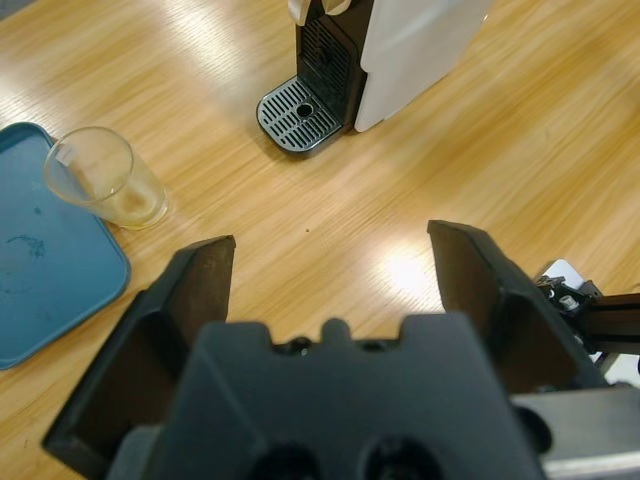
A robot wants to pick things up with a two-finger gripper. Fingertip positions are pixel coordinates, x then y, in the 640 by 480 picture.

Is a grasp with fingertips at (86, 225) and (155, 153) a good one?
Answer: Yes

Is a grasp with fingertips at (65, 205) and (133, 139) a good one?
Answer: Yes

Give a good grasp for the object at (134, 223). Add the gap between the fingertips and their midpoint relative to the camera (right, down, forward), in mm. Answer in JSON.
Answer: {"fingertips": [[72, 214], [142, 144]], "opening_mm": 90, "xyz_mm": [-203, -75, 275]}

